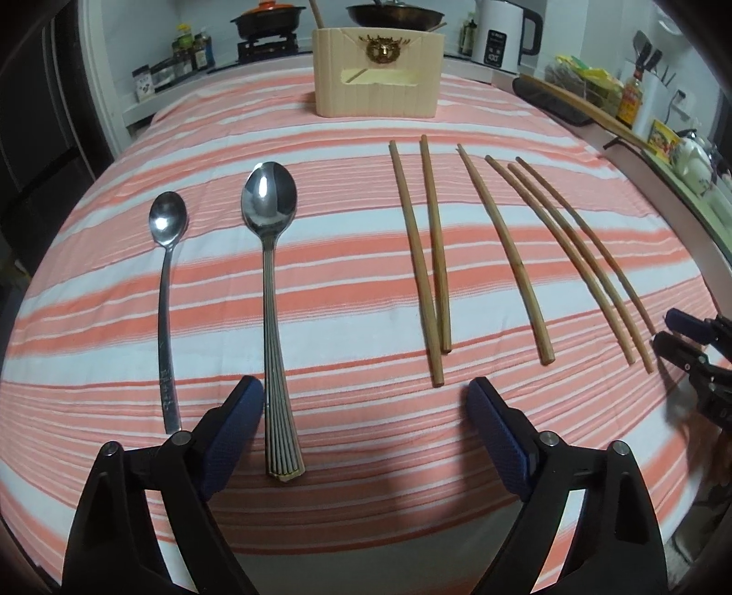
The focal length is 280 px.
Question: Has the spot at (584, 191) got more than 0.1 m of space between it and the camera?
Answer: yes

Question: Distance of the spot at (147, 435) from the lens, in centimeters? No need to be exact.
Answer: 10 cm

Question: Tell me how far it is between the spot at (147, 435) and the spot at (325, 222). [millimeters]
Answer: 166 mm

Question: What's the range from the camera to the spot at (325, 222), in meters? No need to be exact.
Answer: 0.18 m

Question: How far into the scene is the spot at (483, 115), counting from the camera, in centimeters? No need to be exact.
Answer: 34 cm

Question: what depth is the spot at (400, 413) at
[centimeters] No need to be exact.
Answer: 11 cm

